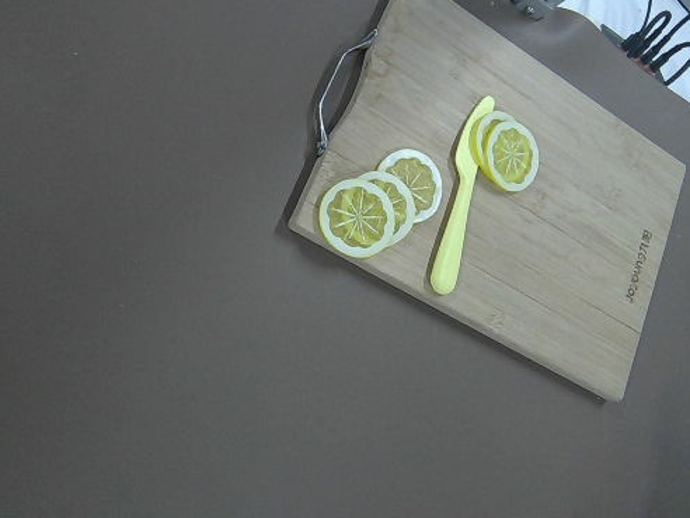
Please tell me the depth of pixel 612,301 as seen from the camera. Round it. Approximately 58 centimetres.
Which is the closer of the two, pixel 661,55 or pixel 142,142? Pixel 142,142.
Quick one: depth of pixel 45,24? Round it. Approximately 43 centimetres.
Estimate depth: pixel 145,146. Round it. Approximately 45 centimetres.
